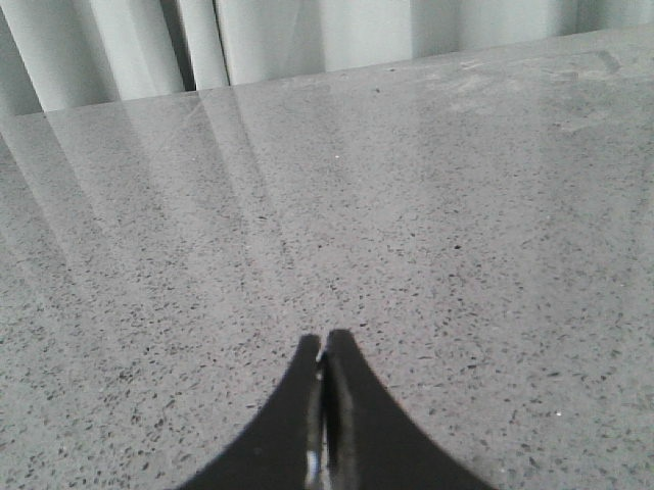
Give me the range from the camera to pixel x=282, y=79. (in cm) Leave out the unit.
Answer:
62.9
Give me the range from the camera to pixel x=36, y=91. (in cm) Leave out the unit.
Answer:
66.2
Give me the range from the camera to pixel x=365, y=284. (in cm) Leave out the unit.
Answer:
24.6
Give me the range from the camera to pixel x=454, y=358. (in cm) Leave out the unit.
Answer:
19.6
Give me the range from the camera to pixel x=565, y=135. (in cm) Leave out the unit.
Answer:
35.6
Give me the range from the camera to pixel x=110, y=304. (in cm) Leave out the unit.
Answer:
26.5
